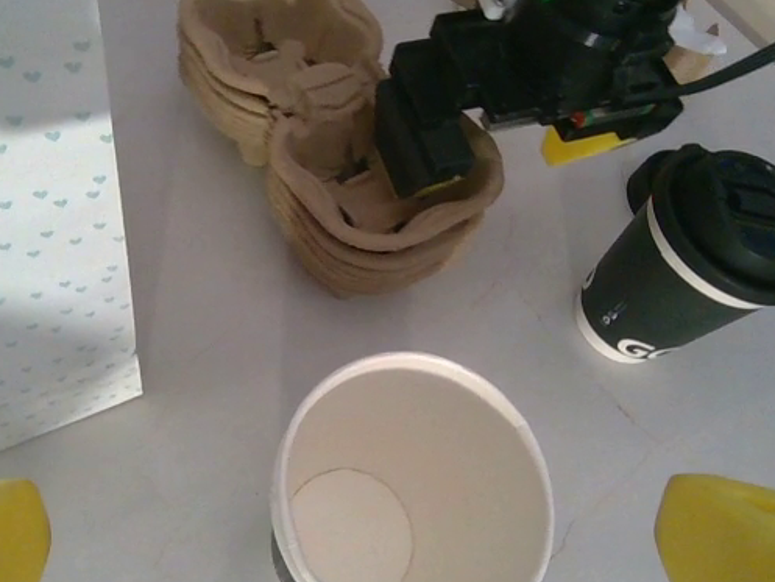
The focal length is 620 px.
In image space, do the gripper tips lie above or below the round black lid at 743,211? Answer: Below
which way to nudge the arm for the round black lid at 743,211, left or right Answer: Right
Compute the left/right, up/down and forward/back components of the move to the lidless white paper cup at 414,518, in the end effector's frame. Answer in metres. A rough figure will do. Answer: 0.03 metres right, 0.15 metres down, 0.13 metres forward
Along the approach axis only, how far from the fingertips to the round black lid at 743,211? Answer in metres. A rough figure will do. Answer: 0.21 metres
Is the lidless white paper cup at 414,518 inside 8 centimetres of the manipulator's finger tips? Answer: No
